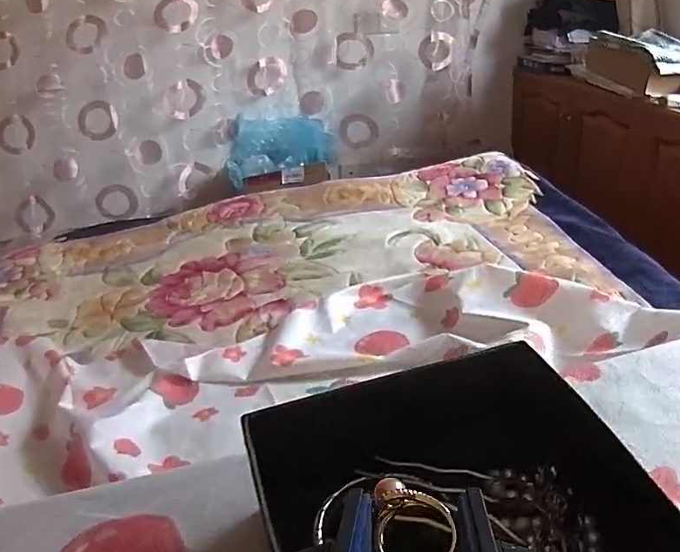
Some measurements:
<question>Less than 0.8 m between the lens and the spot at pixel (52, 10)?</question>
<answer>No.</answer>
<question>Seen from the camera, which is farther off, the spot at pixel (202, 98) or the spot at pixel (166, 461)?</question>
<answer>That would be the spot at pixel (202, 98).</answer>
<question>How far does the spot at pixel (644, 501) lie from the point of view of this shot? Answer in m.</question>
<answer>Looks like 0.15 m.</answer>
